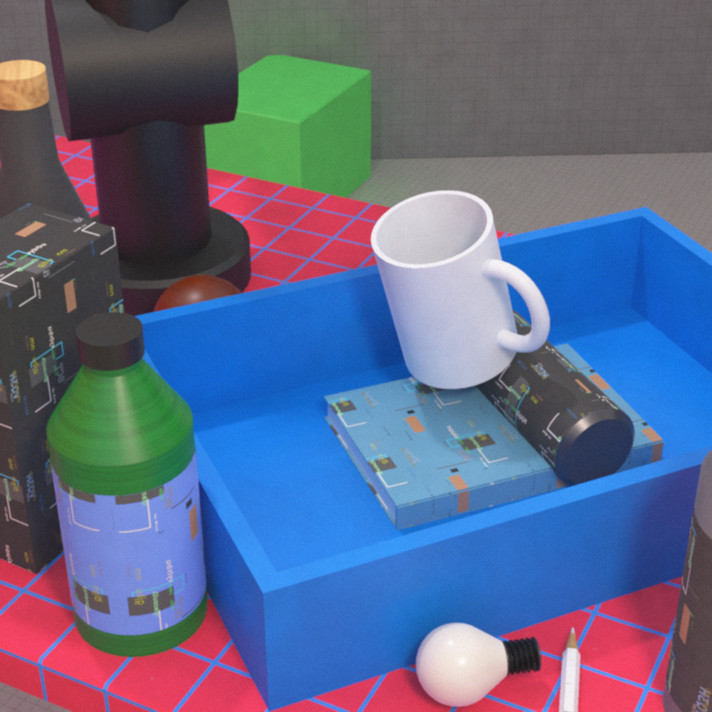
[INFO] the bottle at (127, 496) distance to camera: 62.7 cm.
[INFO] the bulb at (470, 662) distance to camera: 63.0 cm.
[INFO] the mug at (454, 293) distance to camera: 76.1 cm.
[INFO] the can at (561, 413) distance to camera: 77.2 cm.
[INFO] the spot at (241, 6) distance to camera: 310.6 cm.
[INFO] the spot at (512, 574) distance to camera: 67.3 cm.
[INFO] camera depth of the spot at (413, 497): 75.7 cm.
